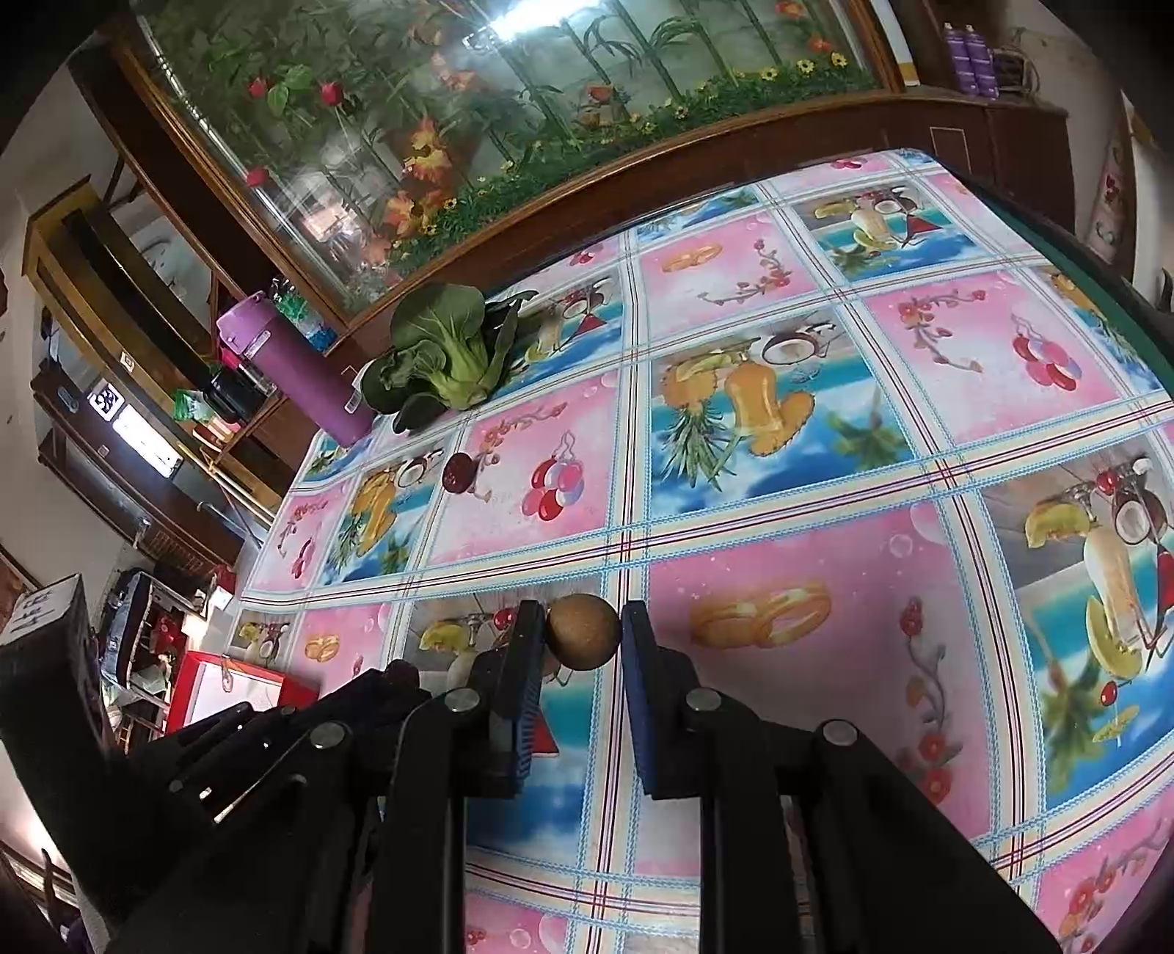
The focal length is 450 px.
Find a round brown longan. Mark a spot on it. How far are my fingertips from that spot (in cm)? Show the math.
Where the fingertips would meet: at (585, 620), depth ~ 12.9 cm
Round brown longan: at (584, 641), depth ~ 11.1 cm
Forward = object depth - fingertip depth = 11.1 - 12.9 = -1.8 cm
Right of the fingertips ~ 0.0 cm
Down from the fingertips ~ 0.0 cm
Total distance = sqrt(forward**2 + right**2 + down**2) = sqrt((-1.8)**2 + 0.0**2 + 0.0**2) = 1.8 cm
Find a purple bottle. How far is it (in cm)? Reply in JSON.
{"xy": [309, 375], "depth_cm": 41.6}
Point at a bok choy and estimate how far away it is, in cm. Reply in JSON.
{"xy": [448, 353], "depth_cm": 32.5}
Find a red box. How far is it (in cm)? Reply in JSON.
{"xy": [235, 690], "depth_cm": 28.8}
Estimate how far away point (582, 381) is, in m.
0.30
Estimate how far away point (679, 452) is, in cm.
21.9
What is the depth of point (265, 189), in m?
0.90
